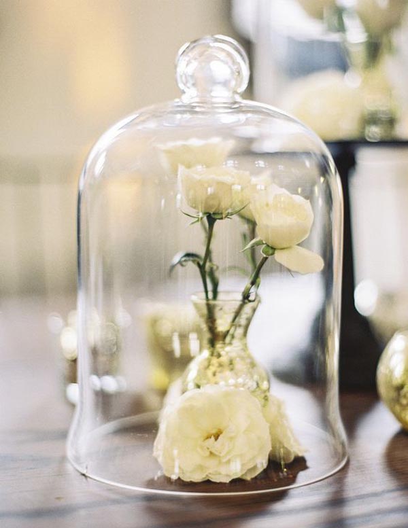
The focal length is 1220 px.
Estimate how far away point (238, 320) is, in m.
0.76
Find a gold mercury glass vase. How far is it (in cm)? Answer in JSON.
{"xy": [226, 346], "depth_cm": 76.4}
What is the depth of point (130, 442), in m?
0.78
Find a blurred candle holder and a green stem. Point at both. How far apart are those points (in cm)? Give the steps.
Blurred candle holder: pixel (98, 350), depth: about 82.5 cm
Green stem: pixel (205, 285), depth: about 76.7 cm
Difference in the image plane: about 8.5 cm
Depth difference = 82.5 - 76.7 = 5.8 cm
Straight-line distance = sqrt(difference in the image plane^2 + depth difference^2) = sqrt(8.5^2 + 5.8^2) = 10.3 cm
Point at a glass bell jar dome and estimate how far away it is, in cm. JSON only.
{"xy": [210, 293], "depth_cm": 77.7}
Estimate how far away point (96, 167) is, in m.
0.83
